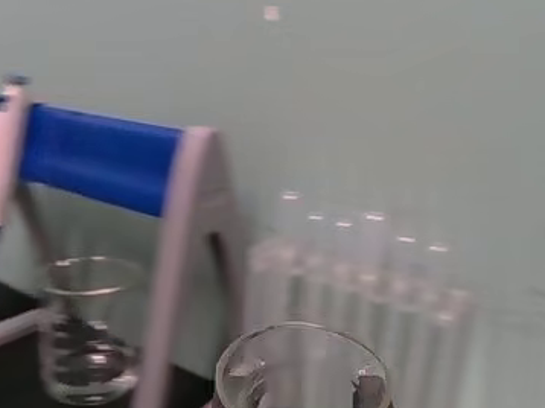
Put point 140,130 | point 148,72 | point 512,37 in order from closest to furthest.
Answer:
point 512,37 → point 140,130 → point 148,72

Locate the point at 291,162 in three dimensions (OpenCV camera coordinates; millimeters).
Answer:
(16, -35, 504)

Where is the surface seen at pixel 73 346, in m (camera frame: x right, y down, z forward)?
(-0.179, 0.129, 0.539)

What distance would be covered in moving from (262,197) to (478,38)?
0.222 metres

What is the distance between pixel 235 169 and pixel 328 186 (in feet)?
0.313

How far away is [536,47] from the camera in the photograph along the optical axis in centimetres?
37.9

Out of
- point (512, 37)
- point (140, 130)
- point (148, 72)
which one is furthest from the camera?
point (148, 72)

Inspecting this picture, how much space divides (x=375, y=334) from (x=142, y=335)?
0.247 m

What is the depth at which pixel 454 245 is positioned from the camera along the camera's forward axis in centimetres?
43.6

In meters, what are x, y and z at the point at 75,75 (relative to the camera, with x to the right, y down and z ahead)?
(-0.210, -0.137, 0.638)

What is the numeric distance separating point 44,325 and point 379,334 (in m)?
0.300

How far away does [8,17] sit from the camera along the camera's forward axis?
0.683 metres

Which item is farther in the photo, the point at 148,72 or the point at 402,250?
the point at 148,72

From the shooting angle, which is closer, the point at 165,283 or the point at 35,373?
the point at 165,283

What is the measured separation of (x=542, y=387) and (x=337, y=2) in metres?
0.317

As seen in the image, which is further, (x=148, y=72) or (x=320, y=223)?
(x=148, y=72)

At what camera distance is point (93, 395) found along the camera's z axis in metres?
0.555

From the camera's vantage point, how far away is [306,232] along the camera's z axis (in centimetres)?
44.4

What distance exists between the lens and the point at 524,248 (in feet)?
1.338

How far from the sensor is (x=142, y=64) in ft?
1.903

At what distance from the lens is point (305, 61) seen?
47.7 centimetres

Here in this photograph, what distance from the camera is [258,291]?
0.460 meters

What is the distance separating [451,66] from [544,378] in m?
0.228
